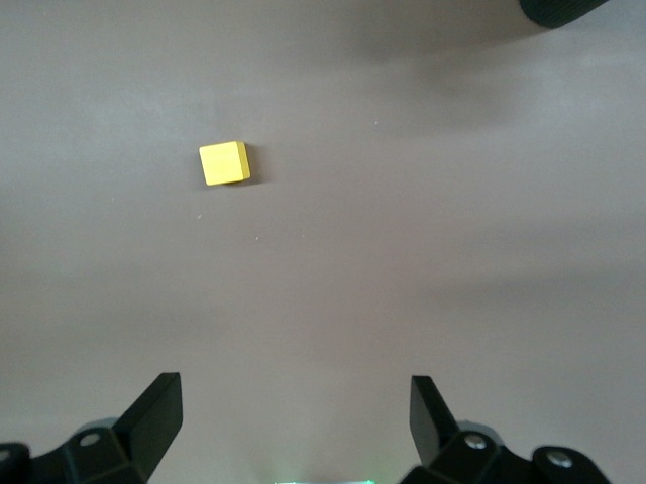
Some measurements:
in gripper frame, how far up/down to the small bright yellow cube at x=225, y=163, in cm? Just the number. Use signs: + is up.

12

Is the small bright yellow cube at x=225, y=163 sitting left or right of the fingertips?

left

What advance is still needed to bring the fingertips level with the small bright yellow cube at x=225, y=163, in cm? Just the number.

36

